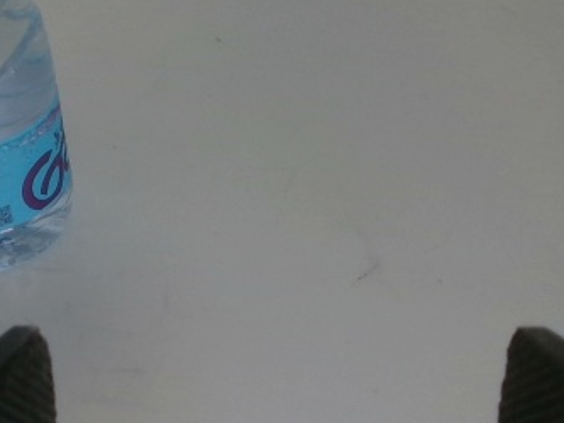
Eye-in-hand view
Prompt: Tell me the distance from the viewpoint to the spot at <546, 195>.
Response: roughly 0.347 metres

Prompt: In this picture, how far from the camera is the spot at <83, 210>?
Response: roughly 0.314 metres

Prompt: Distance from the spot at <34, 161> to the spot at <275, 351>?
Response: roughly 0.107 metres

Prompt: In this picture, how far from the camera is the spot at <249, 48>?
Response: roughly 0.415 metres

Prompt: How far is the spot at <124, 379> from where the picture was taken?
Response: roughly 0.258 metres

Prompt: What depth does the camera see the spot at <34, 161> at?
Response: roughly 0.259 metres

